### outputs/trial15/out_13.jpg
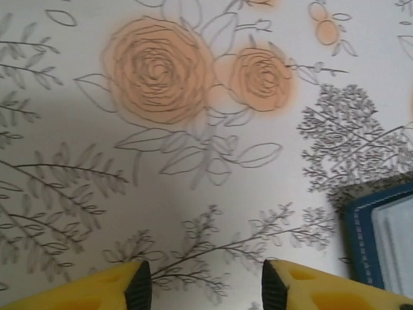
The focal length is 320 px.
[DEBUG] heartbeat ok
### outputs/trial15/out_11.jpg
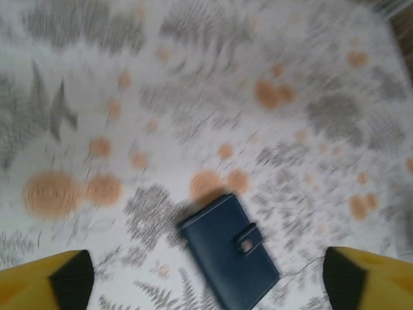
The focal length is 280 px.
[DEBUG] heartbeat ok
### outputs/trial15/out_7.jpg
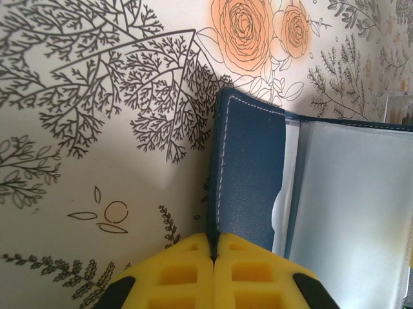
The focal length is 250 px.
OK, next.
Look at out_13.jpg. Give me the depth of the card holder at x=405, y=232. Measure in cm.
approximately 13.2 centimeters

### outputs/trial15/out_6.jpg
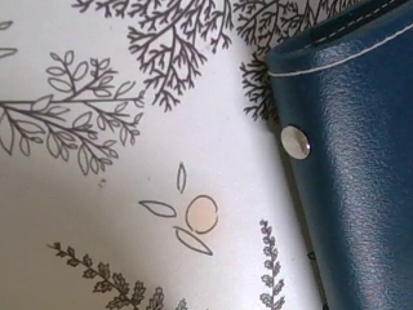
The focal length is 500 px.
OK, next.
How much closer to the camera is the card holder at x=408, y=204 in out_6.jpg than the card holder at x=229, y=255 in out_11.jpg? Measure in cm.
16.1 centimeters

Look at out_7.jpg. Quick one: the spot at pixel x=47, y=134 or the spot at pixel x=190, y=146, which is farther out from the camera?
the spot at pixel x=190, y=146

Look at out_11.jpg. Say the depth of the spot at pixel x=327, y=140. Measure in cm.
approximately 42.9 centimeters

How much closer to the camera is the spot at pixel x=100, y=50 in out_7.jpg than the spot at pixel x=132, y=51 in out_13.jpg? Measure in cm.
4.0 centimeters

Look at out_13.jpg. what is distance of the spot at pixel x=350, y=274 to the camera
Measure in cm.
approximately 13.5 centimeters

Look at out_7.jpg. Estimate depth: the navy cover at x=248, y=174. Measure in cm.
approximately 11.0 centimeters

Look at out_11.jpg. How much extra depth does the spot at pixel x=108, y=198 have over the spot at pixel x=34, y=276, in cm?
approximately 17.2 centimeters

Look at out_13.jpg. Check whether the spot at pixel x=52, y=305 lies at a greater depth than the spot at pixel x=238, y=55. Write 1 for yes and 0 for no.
0

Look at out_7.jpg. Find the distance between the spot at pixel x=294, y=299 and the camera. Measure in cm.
approximately 5.3 centimeters

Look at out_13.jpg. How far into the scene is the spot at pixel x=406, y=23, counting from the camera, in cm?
approximately 16.2 centimeters

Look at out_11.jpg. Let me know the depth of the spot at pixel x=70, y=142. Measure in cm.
approximately 24.0 centimeters

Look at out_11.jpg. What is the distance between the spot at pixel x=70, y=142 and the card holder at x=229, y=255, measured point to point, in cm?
approximately 18.2 centimeters

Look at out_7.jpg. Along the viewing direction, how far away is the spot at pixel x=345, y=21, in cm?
approximately 17.2 centimeters

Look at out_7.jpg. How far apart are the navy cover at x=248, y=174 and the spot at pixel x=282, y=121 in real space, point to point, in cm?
approximately 3.6 centimeters

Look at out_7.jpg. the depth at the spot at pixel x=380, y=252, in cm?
approximately 12.9 centimeters

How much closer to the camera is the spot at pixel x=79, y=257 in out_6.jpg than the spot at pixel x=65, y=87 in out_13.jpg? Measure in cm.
2.3 centimeters

